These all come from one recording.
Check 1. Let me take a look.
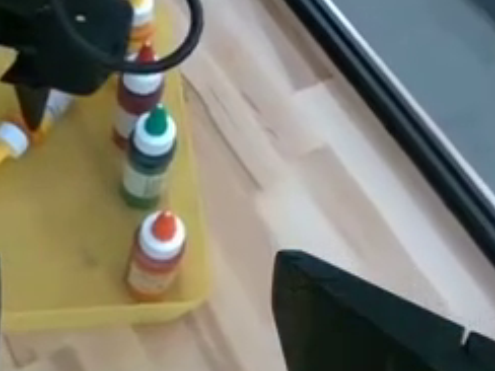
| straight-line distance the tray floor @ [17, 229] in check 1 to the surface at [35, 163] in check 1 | 60mm |
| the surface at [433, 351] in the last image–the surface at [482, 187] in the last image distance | 519mm |
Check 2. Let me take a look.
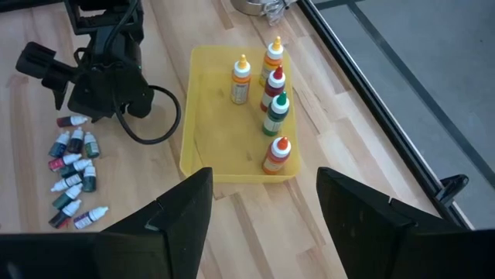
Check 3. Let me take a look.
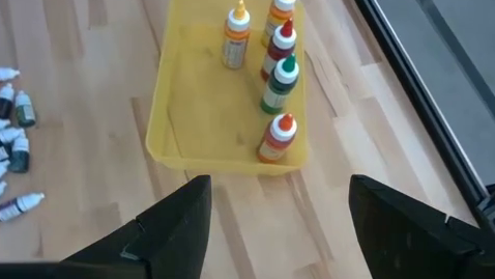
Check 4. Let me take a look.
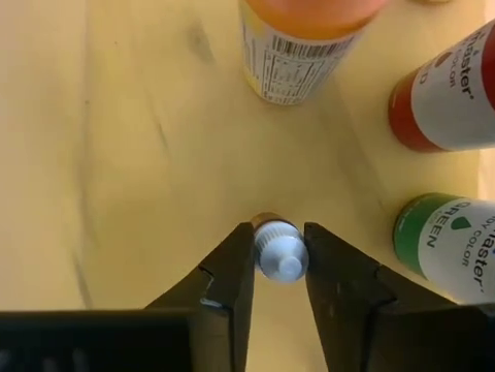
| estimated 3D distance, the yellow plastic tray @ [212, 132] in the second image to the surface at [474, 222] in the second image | 1590mm |
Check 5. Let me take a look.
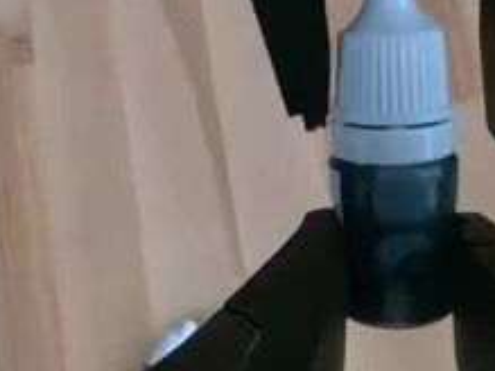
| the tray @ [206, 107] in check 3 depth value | 472mm |
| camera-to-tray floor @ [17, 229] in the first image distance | 484mm |
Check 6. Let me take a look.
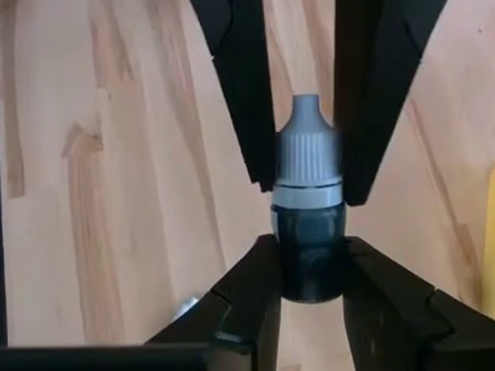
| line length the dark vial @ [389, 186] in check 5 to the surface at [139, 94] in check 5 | 294mm |
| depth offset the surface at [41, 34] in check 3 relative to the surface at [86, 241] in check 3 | 90mm |
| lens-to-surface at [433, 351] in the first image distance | 80mm |
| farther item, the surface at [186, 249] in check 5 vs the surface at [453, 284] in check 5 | The surface at [186, 249] in check 5 |
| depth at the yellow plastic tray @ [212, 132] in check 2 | 475mm |
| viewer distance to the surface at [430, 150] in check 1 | 582mm |
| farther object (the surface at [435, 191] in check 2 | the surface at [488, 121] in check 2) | The surface at [488, 121] in check 2 |
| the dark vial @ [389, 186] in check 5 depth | 94mm |
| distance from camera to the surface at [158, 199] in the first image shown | 510mm |
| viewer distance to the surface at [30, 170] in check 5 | 379mm |
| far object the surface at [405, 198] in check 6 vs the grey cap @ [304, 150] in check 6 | The surface at [405, 198] in check 6 |
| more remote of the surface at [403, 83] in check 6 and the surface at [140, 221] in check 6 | The surface at [140, 221] in check 6 |
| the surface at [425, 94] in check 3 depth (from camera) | 505mm |
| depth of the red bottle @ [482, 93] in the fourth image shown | 80mm |
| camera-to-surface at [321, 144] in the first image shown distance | 581mm |
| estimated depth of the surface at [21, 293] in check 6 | 364mm |
